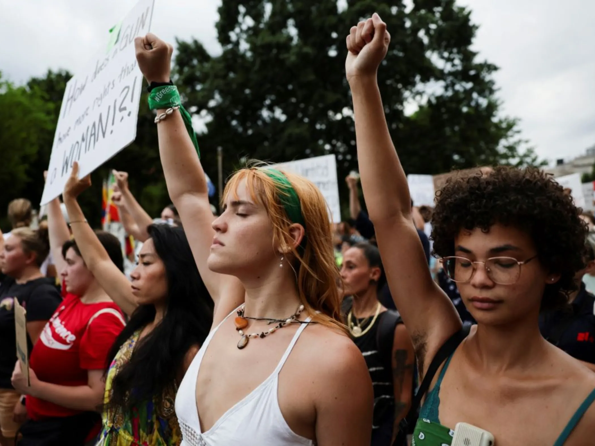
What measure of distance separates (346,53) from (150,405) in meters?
23.2

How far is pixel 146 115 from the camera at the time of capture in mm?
25868

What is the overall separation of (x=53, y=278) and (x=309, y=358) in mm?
3516

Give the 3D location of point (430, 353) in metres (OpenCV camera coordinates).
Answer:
(0.39, 0.38, 1.81)

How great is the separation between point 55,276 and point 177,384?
378 centimetres

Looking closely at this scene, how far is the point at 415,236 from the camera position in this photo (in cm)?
187

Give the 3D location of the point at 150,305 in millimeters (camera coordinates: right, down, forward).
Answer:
(-698, 393, 2940)

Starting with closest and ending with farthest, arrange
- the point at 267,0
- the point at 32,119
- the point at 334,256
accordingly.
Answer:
the point at 334,256 → the point at 267,0 → the point at 32,119

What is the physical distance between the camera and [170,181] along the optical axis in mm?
2466

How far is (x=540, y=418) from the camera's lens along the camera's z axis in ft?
4.79

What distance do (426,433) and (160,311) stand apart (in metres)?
1.63

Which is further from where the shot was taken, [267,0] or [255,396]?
[267,0]

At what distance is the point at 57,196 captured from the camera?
136 inches

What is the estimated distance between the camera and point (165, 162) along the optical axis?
246 centimetres

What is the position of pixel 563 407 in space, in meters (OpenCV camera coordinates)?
(0.62, 0.43, 1.45)

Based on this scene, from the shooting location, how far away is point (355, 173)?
26215 mm

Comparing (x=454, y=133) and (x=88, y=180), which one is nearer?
(x=88, y=180)

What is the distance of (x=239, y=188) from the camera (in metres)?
2.04

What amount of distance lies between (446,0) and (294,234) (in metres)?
26.1

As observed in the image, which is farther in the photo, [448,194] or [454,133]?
[454,133]

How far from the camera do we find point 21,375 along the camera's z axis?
305 centimetres

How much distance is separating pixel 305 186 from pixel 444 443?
3.09 ft

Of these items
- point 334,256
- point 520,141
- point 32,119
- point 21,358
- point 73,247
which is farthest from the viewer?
point 520,141
